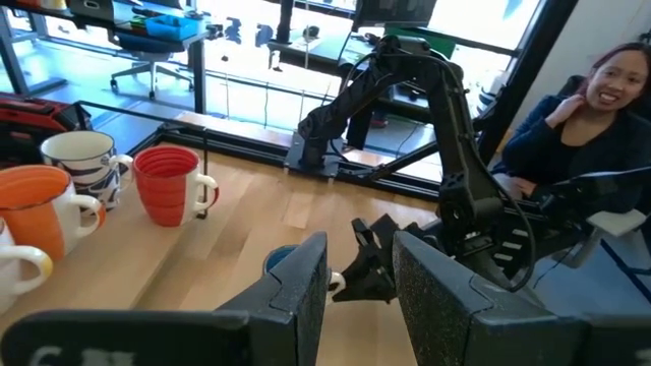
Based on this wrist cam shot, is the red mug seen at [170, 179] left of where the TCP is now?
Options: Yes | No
Yes
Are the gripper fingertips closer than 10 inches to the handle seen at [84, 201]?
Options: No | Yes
No
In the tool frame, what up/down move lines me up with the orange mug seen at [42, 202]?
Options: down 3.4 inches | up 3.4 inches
down 3.4 inches
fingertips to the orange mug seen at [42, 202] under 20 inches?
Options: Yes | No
Yes
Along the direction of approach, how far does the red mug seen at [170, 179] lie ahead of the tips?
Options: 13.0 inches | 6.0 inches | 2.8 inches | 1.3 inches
13.0 inches
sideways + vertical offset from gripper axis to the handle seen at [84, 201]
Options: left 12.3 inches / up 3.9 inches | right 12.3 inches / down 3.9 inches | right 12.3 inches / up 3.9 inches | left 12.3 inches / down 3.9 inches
left 12.3 inches / down 3.9 inches
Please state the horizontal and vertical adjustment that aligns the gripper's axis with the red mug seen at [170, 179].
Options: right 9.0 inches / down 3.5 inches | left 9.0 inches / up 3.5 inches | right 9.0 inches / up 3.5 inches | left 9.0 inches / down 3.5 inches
left 9.0 inches / down 3.5 inches
